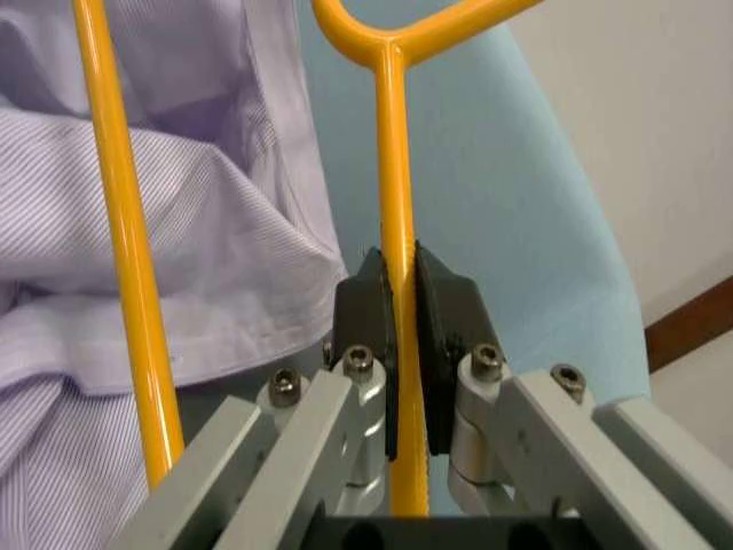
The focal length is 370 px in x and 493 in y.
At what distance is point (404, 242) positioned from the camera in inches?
5.07
